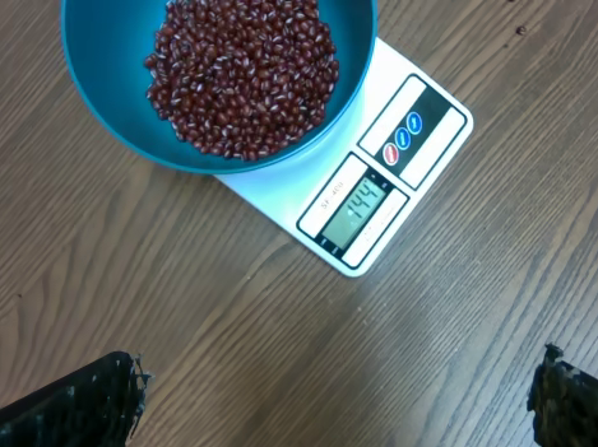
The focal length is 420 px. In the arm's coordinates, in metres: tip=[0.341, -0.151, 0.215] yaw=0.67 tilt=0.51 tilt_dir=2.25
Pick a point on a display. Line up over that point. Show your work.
Display: pixel (355, 209)
Going straight down, the gripper lands at: (341, 290)
Gap right in the image ≈ 0.009 m
Gap up in the image ≈ 0.059 m
Image right, in the arm's axes = (cos(yaw), sin(yaw)) = (cos(0.67), sin(0.67)) = (0.784, 0.621)
Image up, in the arm's axes = (-sin(yaw), cos(yaw)) = (-0.621, 0.784)
Move = gap right * image right + gap up * image up = 0.009 * (0.784, 0.621) + 0.059 * (-0.621, 0.784) = (-0.030, 0.052) m
Goal = tip + move = (0.341, -0.151) + (-0.030, 0.052) = (0.311, -0.099) m
Distance to move = sqrt((-0.030)^2 + 0.052^2) = 0.060 m
Lined up already (within 0.02 m)? 0.060 >= 0.02, so no
